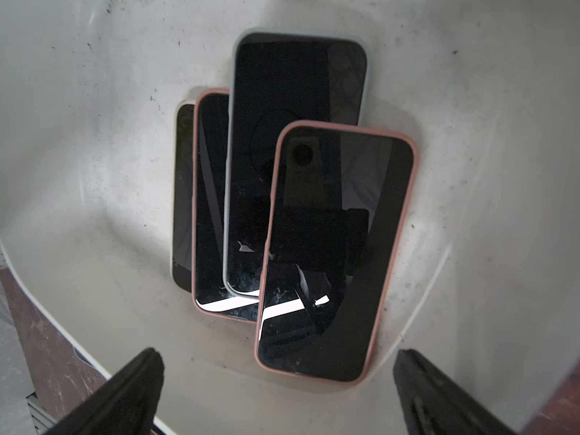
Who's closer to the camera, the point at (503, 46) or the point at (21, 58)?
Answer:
the point at (503, 46)
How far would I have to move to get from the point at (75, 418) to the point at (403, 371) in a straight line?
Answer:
0.103 meters
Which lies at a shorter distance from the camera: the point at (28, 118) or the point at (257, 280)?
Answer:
the point at (257, 280)
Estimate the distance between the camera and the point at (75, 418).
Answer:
0.058 meters
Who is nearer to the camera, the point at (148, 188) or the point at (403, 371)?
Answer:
the point at (403, 371)
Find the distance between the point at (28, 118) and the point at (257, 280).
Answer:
0.234 meters
